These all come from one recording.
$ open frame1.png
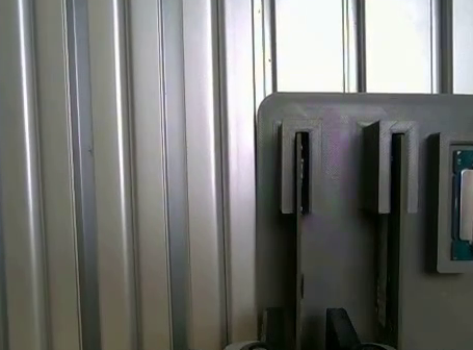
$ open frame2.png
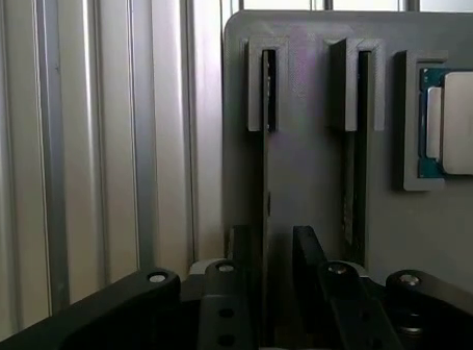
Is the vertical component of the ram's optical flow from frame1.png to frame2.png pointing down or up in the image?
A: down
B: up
B
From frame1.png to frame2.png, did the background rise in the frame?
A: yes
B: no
A
